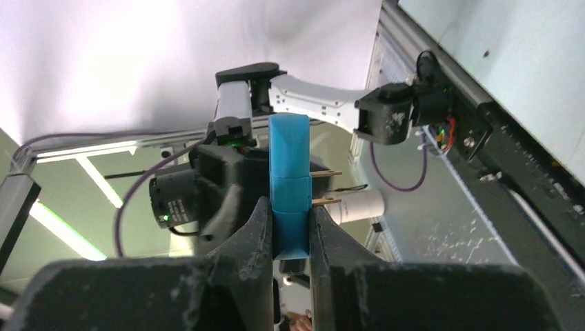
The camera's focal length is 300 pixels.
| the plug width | 17 millimeters |
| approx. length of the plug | 59 millimeters |
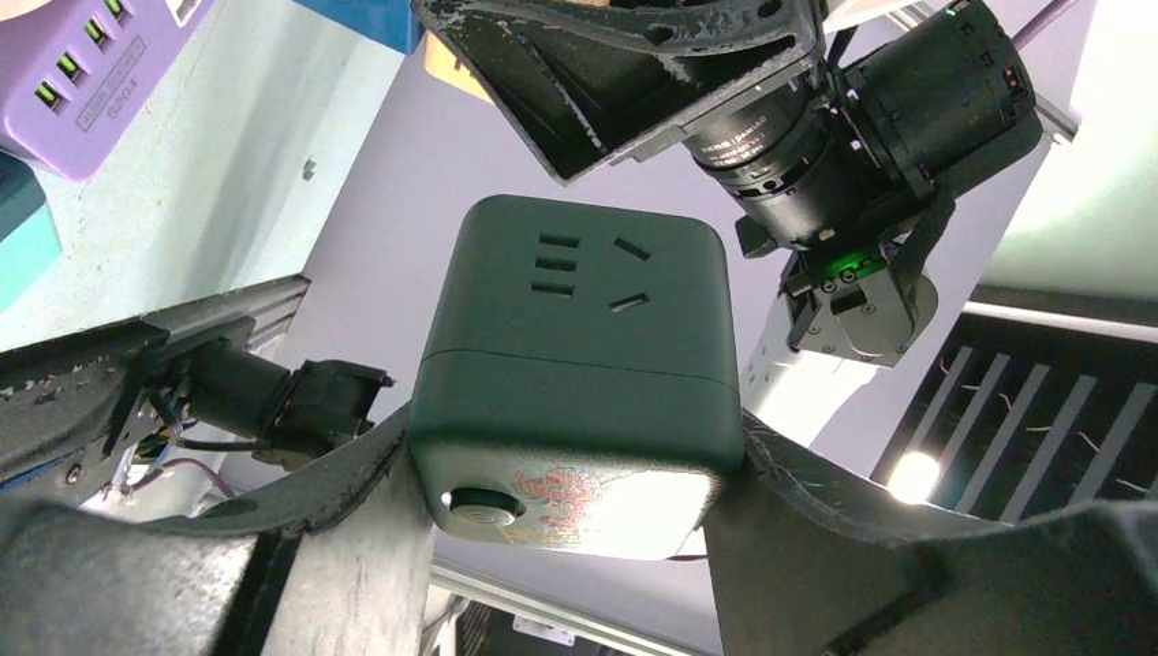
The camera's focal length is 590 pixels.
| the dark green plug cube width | 55 millimeters |
